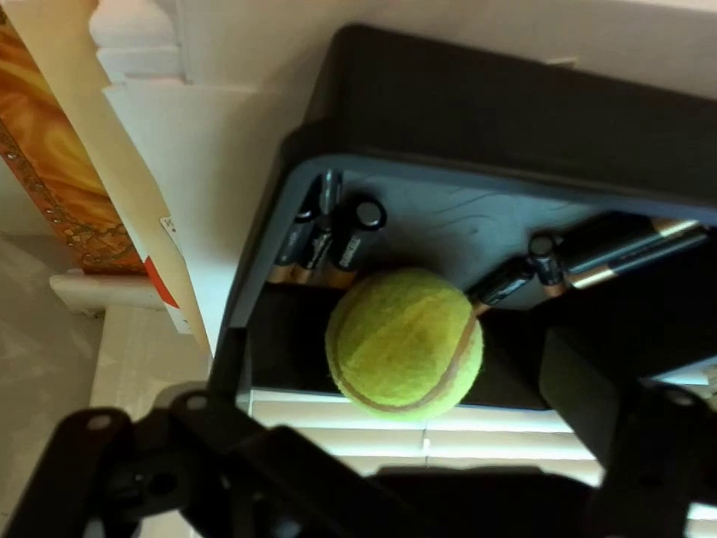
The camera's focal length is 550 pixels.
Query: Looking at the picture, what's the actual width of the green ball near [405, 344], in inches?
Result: 2.4
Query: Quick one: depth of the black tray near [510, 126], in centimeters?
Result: 11.4
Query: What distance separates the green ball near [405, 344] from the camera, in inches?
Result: 8.0
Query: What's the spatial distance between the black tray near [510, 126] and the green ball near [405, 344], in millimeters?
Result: 106
